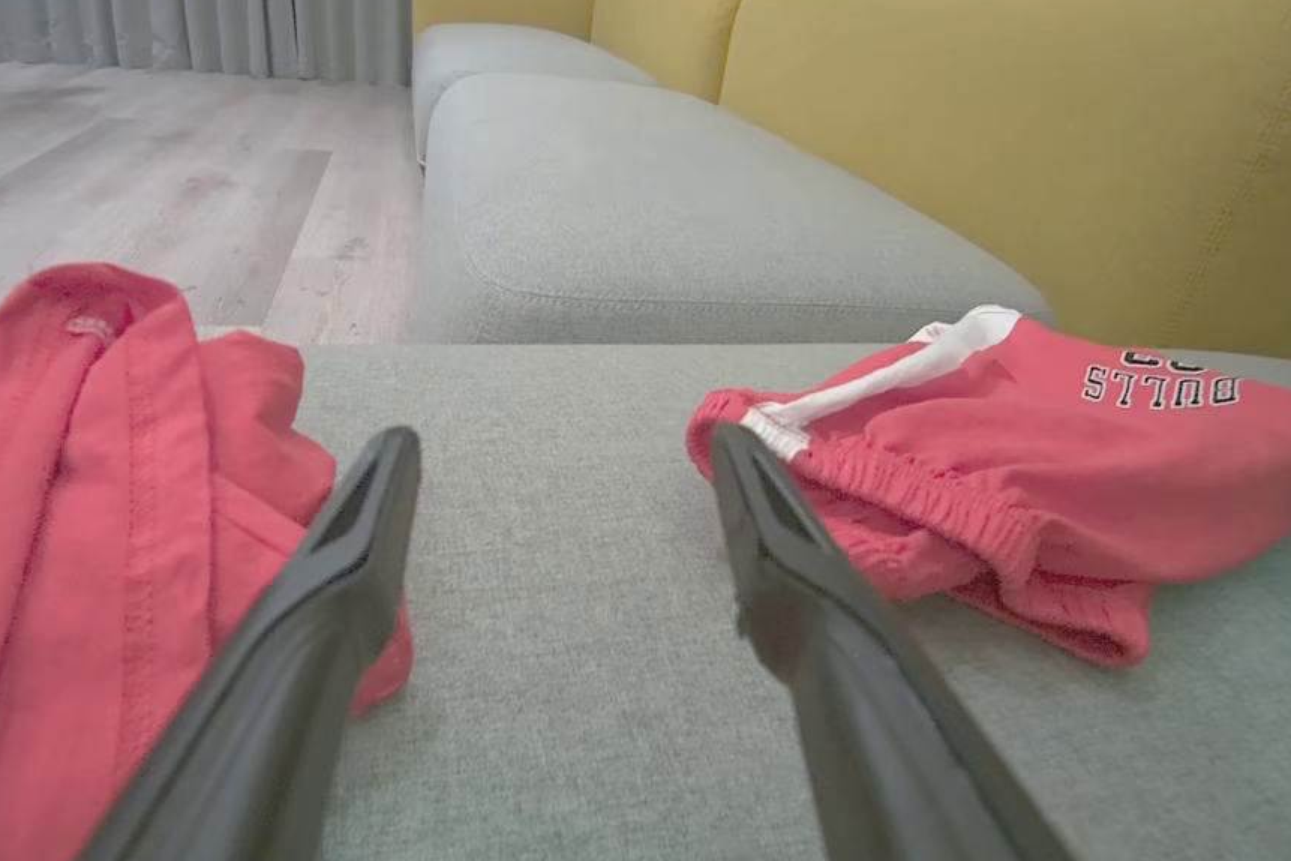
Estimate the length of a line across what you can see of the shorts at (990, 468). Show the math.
Physical size: about 19.4 cm
Edge pixels: (713, 391), (1268, 547)
Size in the image = sqrt((1268 - 713)^2 + (547 - 391)^2) = 577 px
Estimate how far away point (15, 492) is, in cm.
13.8
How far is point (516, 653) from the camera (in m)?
0.194
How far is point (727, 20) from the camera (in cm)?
151.0
